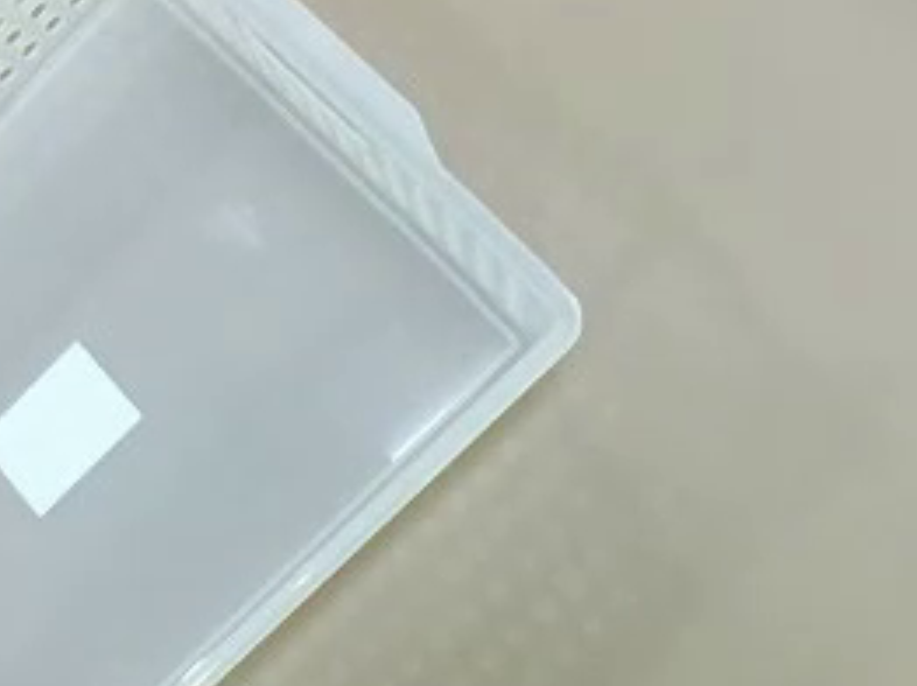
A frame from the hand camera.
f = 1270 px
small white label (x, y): (64, 425)
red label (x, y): Not in frame.
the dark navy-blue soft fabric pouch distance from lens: Not in this picture.
